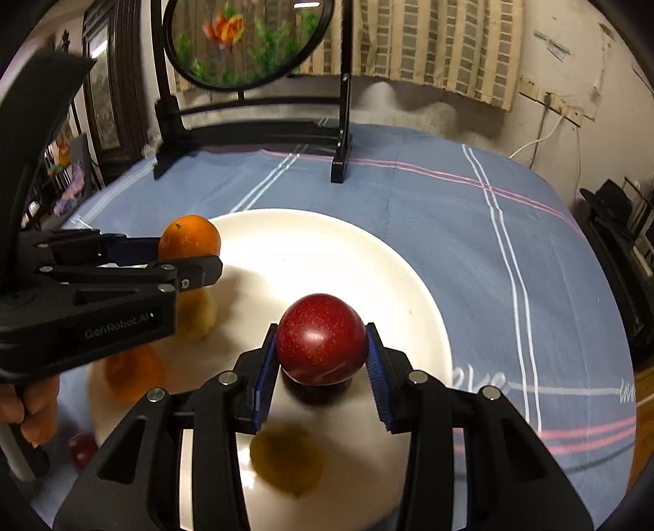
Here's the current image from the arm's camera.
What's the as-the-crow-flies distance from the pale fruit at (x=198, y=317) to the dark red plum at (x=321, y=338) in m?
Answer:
0.105 m
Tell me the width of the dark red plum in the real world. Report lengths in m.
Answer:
0.037 m
